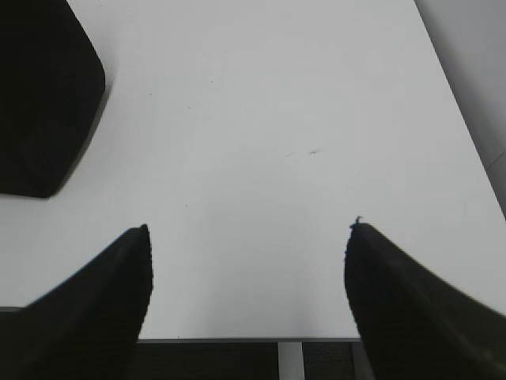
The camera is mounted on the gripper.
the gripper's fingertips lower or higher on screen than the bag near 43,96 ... Lower.
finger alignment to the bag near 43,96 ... Left: 6.3in and up: 0.1in.
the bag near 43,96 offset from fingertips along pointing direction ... 8.3in.
